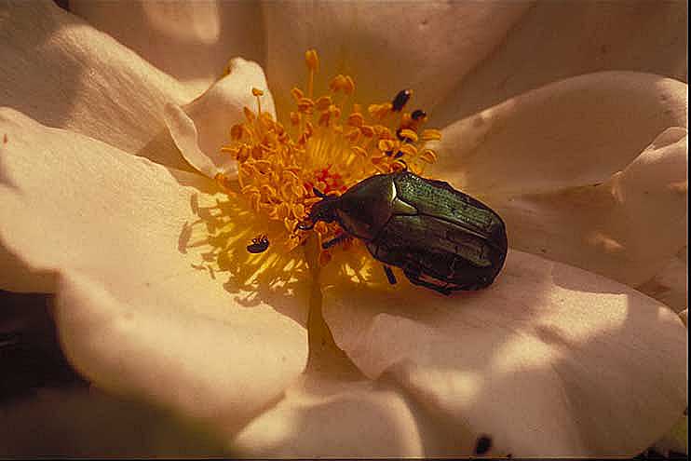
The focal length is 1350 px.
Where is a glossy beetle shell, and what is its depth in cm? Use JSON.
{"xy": [425, 231], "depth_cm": 12.8}
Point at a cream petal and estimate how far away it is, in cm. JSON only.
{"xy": [179, 352], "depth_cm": 10.8}
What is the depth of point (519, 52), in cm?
14.7
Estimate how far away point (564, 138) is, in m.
0.140
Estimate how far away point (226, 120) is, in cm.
13.8
